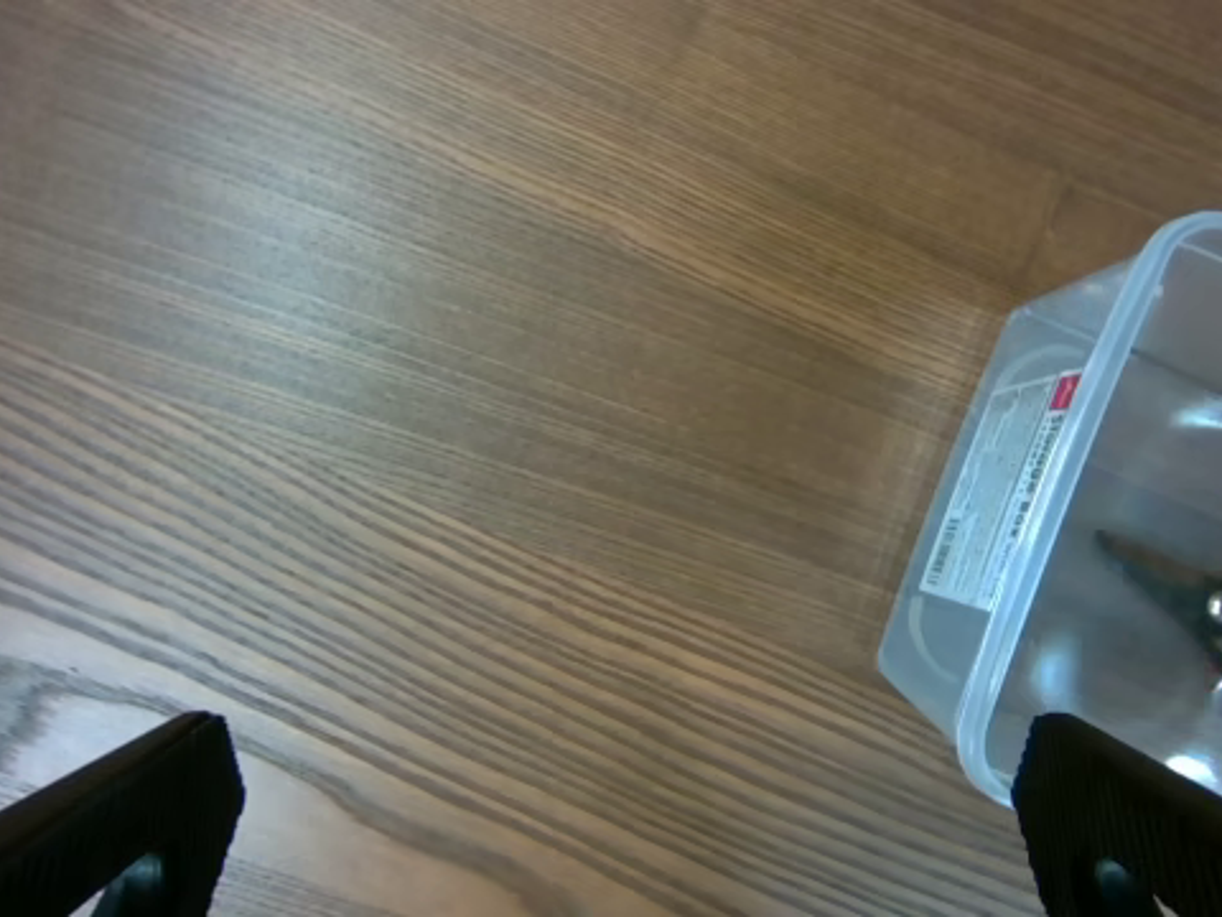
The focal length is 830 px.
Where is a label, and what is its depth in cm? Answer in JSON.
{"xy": [1027, 408], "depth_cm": 26.4}
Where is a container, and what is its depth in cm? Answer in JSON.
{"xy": [1207, 416], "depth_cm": 34.2}
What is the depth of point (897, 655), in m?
0.310
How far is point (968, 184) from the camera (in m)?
0.332
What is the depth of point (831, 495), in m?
0.329
